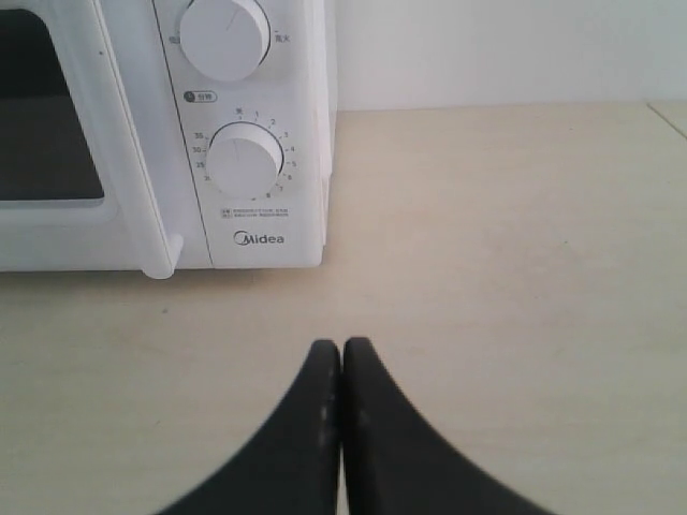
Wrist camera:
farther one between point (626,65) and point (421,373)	point (626,65)
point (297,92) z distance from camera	31.0 cm
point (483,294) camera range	38.8 cm
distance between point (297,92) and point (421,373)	18.7 cm
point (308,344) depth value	35.3 cm
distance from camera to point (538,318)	36.7 cm
